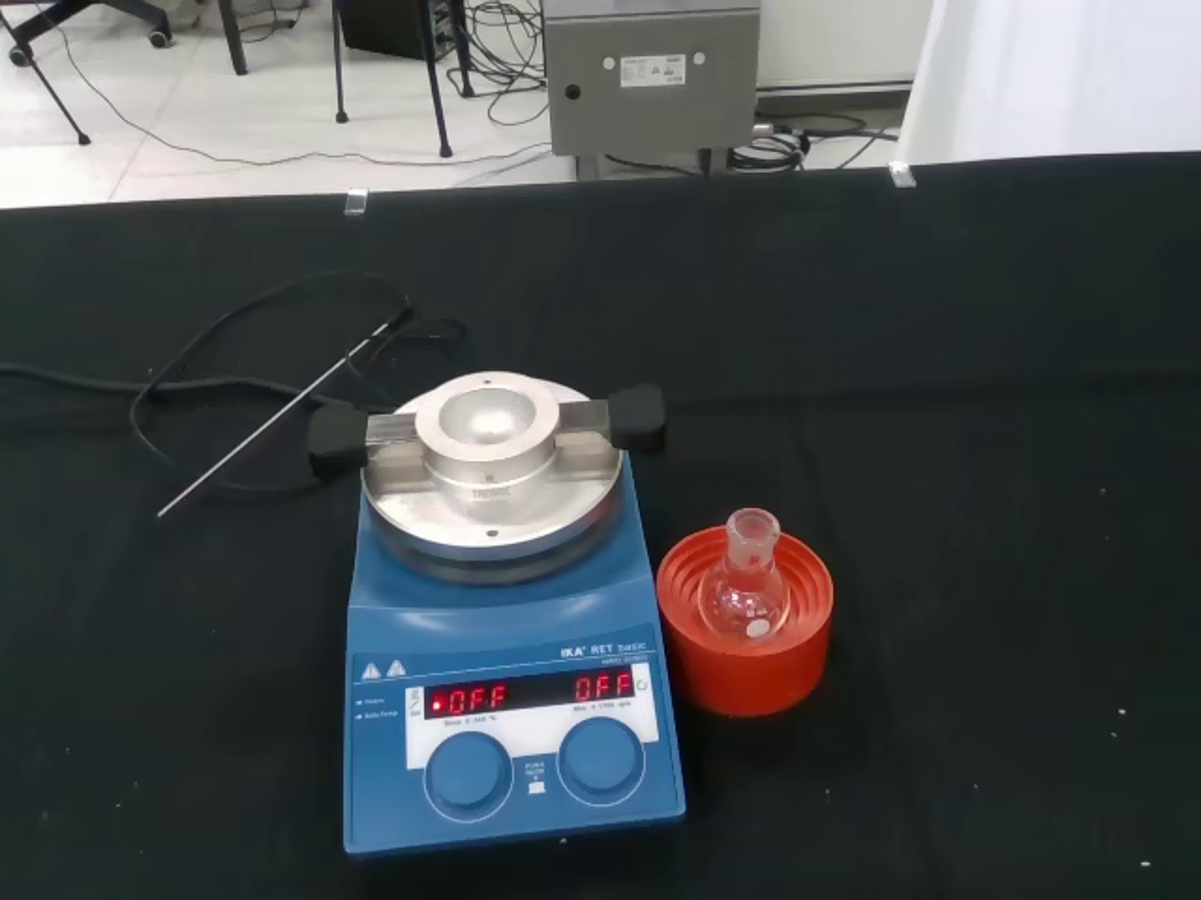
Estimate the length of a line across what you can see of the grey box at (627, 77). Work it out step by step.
Actual size ≈ 41.8 cm
Edges: (548, 77), (757, 77)
Size in the image = 757 − 548 = 209 px
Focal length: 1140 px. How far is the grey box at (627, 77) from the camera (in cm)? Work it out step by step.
Depth = focal length × actual size / size in the image = 1140 × 41.8 / 209 = 228.0 cm
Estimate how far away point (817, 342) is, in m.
0.857
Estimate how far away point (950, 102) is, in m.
2.039
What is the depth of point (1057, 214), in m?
0.989
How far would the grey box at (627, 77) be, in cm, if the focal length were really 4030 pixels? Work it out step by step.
Depth = focal length × actual size / size in the image = 4030 × 41.8 / 209 = 806.0 cm
